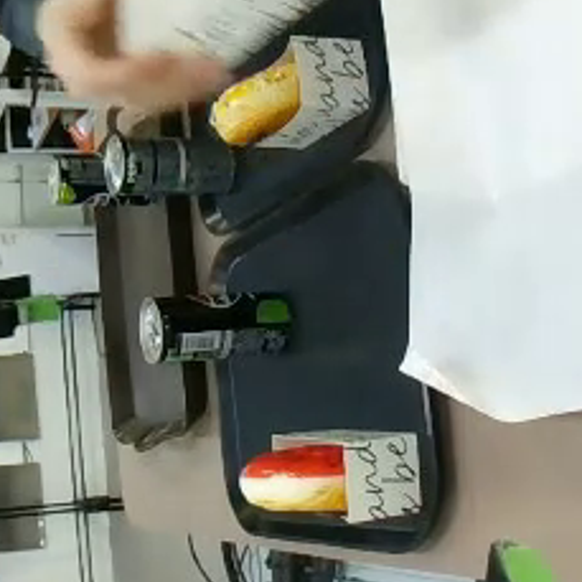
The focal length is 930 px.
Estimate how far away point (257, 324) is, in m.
0.674
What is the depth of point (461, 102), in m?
0.447
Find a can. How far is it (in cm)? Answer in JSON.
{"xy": [242, 324], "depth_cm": 67.2}
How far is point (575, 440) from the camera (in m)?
0.420
